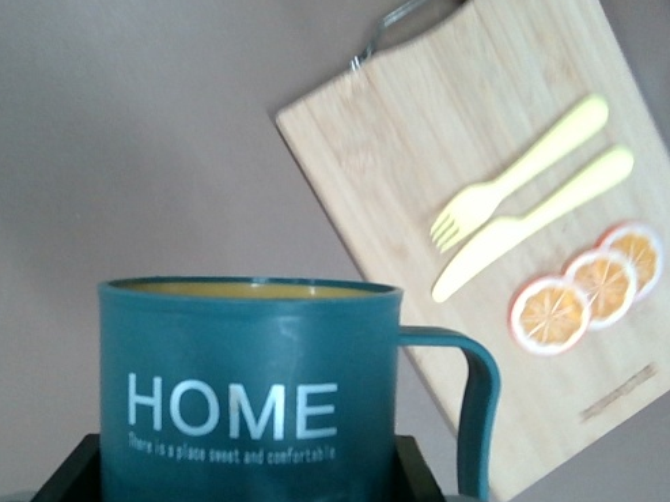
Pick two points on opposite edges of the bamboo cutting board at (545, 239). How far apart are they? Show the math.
Real size ~ 32.2 cm
Edge pixels: (424, 35), (645, 406)
Size in pixels = sqrt((645 - 424)**2 + (406 - 35)**2) = 432 px
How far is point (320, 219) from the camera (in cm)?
36.4
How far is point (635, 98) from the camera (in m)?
0.37
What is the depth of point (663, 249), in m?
0.39
